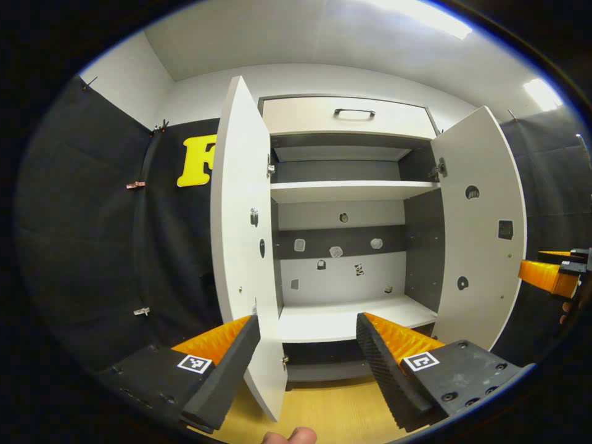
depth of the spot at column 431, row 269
14.4 centimeters or so.

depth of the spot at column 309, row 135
13.9 centimeters or so.

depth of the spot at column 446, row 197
11.5 centimeters or so.

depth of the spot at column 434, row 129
12.0 centimeters or so.

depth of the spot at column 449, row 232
11.3 centimeters or so.

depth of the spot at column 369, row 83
24.0 centimeters or so.

